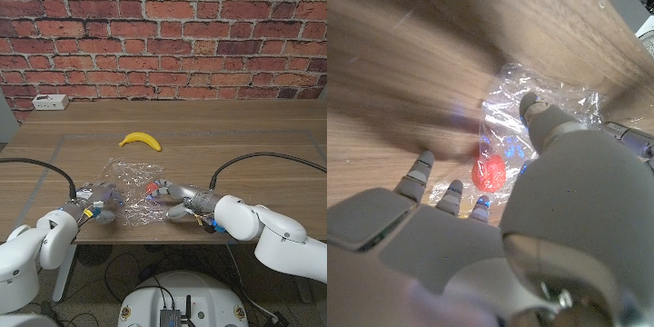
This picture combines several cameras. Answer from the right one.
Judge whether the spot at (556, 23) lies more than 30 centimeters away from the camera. no
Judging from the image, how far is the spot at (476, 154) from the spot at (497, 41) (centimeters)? 13.0 centimeters
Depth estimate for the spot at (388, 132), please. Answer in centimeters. 16.0 centimeters
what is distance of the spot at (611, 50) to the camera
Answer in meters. 0.157 meters
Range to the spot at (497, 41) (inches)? 4.8 inches
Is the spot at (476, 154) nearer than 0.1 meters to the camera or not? no
